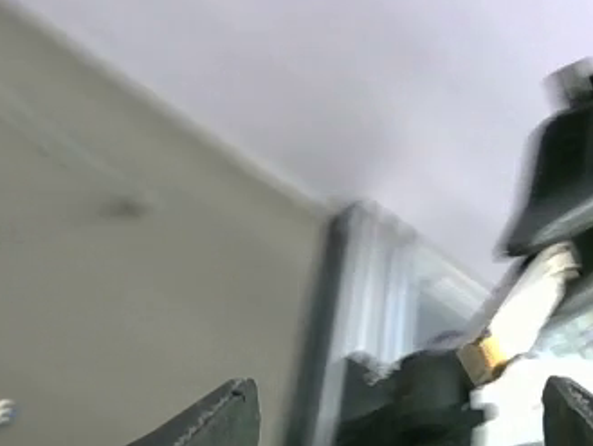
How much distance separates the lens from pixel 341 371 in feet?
2.13

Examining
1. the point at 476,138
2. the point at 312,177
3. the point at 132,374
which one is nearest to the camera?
the point at 132,374

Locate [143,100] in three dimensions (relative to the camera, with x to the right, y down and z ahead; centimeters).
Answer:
(-14.0, -11.2, 69.8)

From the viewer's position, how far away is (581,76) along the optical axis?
252mm

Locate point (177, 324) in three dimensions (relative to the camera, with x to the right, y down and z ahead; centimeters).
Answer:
(-9.5, 8.3, 58.2)

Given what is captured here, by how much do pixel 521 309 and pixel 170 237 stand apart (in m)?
0.47

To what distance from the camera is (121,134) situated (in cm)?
65.8

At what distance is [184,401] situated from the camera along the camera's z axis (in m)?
0.55

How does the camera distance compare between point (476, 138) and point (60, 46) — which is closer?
point (60, 46)

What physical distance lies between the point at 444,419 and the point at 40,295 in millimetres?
304

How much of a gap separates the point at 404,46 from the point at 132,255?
12.24 inches

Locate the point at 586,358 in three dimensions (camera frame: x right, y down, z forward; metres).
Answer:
(0.224, 0.103, 0.514)

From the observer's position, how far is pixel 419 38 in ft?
2.17

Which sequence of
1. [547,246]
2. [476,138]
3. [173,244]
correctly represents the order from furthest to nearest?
[476,138]
[173,244]
[547,246]

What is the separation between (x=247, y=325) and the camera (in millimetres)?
626

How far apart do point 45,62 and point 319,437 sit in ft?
1.30

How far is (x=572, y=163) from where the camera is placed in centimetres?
23.0

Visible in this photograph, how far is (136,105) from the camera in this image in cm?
68.8

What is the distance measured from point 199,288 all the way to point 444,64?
309mm

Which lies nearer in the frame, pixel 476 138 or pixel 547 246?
pixel 547 246

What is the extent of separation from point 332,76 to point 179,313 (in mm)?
279

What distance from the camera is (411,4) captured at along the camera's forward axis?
64.0 centimetres

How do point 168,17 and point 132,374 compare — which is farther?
point 168,17
